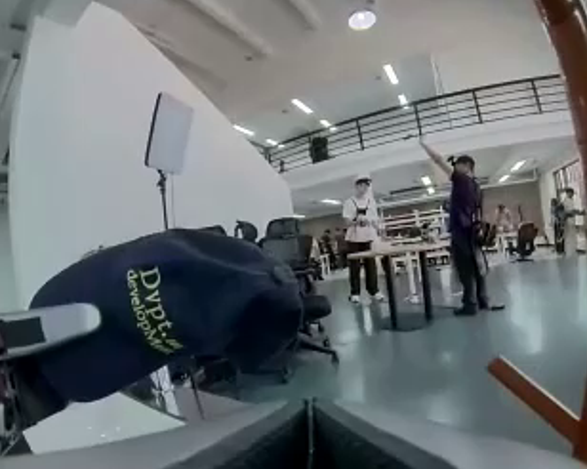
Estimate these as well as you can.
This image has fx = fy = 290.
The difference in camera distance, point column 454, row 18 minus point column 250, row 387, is 10 feet.
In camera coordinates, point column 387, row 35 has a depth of 18 feet.
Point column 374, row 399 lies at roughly 5 feet from the camera.
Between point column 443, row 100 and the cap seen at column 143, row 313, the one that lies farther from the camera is point column 443, row 100.
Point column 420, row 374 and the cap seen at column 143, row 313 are 6 feet apart.
